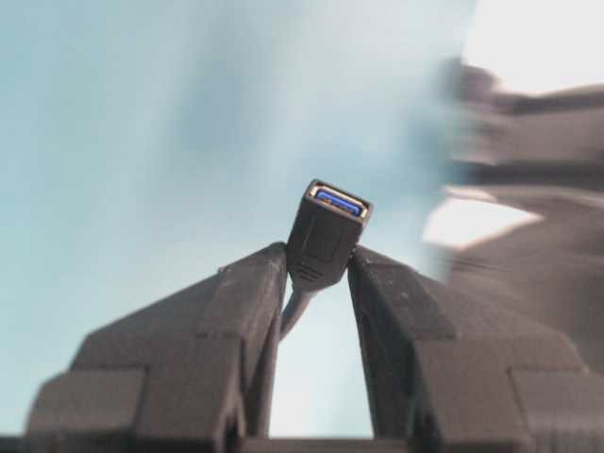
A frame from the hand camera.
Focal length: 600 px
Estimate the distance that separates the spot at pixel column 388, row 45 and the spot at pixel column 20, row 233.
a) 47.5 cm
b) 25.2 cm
b)
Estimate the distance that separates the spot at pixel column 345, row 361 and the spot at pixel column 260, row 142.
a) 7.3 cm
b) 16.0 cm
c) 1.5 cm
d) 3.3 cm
b)
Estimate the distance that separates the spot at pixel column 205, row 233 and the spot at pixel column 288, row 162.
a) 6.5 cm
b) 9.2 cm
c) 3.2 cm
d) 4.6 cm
a)
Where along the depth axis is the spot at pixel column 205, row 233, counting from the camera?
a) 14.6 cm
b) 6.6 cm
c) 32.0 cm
c)
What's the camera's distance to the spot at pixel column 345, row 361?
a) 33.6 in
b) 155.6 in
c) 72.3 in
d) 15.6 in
d)
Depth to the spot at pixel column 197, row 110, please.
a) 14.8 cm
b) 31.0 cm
b)
